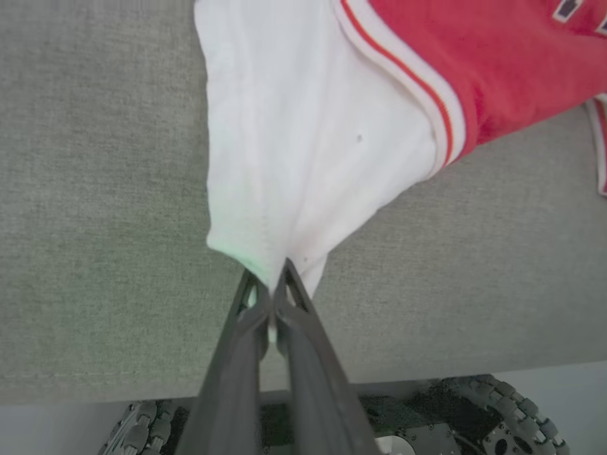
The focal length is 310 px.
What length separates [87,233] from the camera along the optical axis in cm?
11.2

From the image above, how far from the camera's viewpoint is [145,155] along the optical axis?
117 millimetres

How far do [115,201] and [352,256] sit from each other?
0.349ft

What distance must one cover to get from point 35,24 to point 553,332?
1.051 ft

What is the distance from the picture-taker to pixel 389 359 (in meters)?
0.175

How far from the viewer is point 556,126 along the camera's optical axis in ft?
0.602

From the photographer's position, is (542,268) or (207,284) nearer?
(207,284)

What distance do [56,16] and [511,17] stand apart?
0.202 metres

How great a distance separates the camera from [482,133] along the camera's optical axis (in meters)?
0.157

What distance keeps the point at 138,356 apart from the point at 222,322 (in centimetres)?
3.9

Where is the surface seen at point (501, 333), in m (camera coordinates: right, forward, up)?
(0.123, 0.198, -0.066)

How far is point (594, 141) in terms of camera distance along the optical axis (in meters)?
0.193

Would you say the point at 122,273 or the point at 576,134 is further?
the point at 576,134

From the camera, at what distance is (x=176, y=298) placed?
12.6cm

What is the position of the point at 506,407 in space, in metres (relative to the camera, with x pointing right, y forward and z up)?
(0.310, 0.476, -0.275)

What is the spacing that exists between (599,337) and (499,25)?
8.96 inches

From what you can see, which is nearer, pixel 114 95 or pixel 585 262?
pixel 114 95

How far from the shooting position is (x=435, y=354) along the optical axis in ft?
0.606

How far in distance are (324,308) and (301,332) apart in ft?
0.276

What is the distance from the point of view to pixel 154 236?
0.121 meters

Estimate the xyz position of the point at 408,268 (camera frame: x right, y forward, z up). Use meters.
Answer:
(0.054, 0.164, -0.022)
